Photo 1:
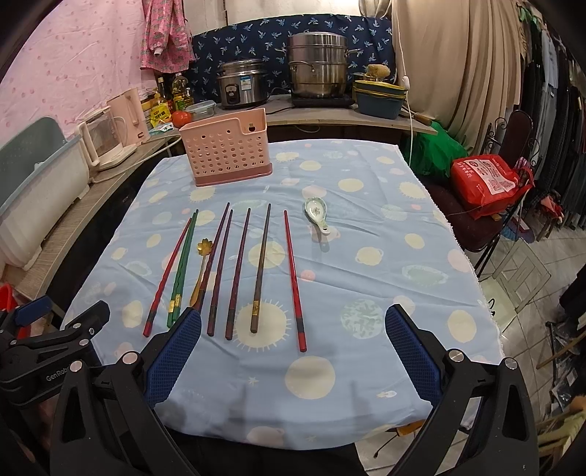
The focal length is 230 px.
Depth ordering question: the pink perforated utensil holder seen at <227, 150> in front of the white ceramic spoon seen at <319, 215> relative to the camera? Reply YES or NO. NO
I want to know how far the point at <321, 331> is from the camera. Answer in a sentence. The depth is 240 mm.
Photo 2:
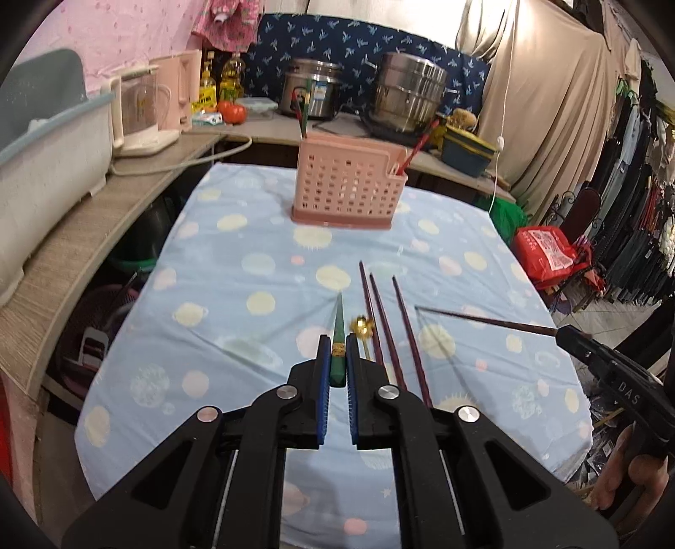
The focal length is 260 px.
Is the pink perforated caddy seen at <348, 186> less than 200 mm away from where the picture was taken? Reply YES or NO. NO
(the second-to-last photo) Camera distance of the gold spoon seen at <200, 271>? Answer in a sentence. It's 312 mm away.
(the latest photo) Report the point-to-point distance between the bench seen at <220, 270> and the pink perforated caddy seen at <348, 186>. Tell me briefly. Just about 234 mm.
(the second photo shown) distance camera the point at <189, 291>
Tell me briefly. Depth: 290 mm.
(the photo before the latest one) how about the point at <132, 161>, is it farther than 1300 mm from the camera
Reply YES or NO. NO
